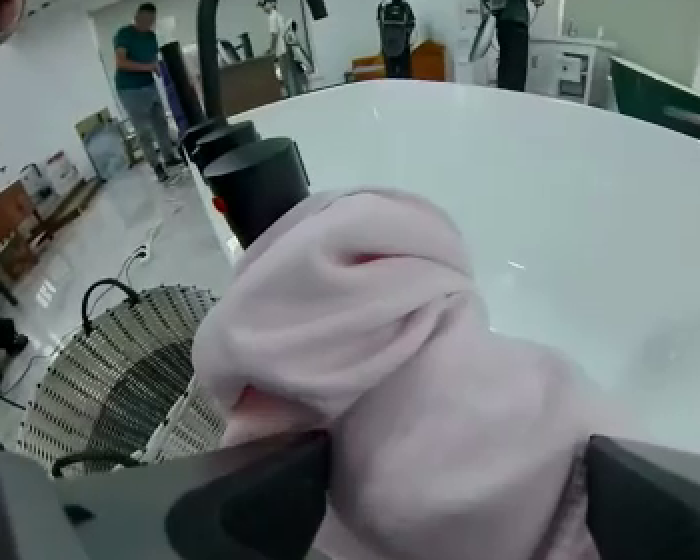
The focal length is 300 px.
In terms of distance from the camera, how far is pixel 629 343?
0.499 meters

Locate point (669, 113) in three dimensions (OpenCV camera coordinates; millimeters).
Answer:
(1909, -1152, 1089)

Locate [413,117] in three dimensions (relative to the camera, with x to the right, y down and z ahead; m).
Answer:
(0.188, -0.562, 0.963)

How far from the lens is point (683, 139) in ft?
1.053

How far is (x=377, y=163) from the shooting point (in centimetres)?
114.6

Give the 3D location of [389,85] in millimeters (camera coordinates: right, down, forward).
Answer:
(106, -727, 1035)

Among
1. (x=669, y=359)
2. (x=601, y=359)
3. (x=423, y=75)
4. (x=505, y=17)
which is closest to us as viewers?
(x=669, y=359)

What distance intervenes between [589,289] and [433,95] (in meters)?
0.757

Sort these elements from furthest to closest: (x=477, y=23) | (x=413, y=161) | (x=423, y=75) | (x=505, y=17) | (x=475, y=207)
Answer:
1. (x=423, y=75)
2. (x=477, y=23)
3. (x=505, y=17)
4. (x=413, y=161)
5. (x=475, y=207)

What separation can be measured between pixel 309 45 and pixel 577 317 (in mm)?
6637

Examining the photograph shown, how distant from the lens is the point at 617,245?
500 mm

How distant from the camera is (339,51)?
5.401 m

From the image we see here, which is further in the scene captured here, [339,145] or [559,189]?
[339,145]

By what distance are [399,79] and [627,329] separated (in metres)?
4.353

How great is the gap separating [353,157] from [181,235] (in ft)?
4.134

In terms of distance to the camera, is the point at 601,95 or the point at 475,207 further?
the point at 601,95

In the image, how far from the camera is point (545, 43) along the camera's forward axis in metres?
2.163

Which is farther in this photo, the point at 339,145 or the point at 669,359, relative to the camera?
the point at 339,145

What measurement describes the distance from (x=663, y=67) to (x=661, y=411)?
350.5cm

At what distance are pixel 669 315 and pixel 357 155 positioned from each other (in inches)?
43.97

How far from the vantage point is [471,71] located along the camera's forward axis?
3.382 metres

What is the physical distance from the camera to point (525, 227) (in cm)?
71.2

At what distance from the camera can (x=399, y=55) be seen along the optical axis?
3.537m
